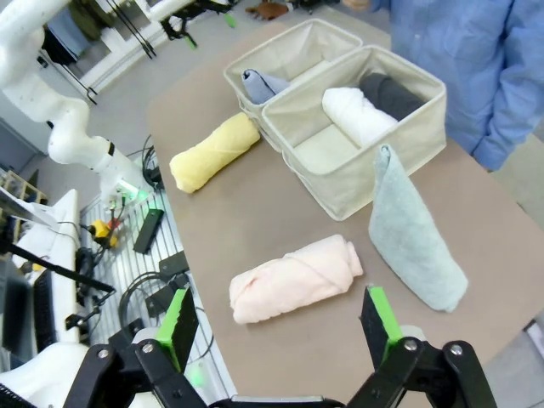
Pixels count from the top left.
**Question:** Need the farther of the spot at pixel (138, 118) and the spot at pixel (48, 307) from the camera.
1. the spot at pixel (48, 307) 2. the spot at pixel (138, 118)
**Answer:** 2. the spot at pixel (138, 118)

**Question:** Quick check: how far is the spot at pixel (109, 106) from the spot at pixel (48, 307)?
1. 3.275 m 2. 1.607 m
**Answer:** 1. 3.275 m

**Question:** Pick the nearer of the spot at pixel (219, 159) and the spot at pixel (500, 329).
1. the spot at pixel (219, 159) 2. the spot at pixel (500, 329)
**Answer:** 2. the spot at pixel (500, 329)

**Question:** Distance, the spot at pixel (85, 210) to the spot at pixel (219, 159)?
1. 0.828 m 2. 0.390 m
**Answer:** 1. 0.828 m

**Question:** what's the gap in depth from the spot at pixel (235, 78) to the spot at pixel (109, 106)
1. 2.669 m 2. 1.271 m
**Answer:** 1. 2.669 m

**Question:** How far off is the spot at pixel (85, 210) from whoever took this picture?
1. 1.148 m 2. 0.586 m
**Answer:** 1. 1.148 m

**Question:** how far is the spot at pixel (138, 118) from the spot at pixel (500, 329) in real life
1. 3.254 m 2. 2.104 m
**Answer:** 1. 3.254 m

